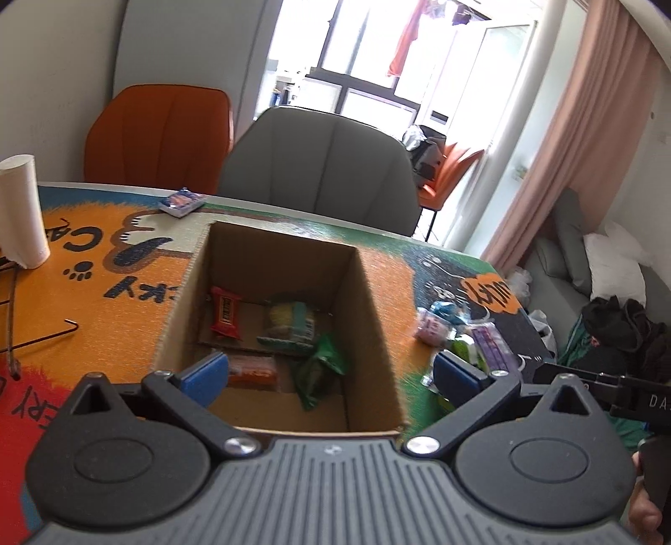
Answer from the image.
[request] Which one is closer to the lens, the spot at x=338, y=371 or the spot at x=368, y=93, in this image?
[reply] It's the spot at x=338, y=371.
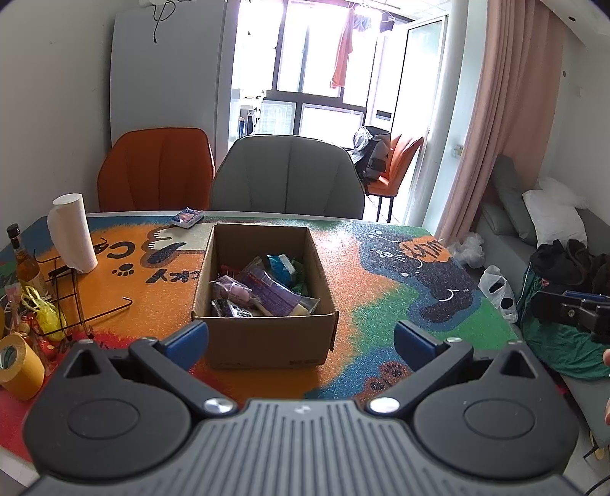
[request] Which one is closer to the lens, the spot at x=119, y=330 or the spot at x=254, y=34, in this image?
[reply] It's the spot at x=119, y=330.
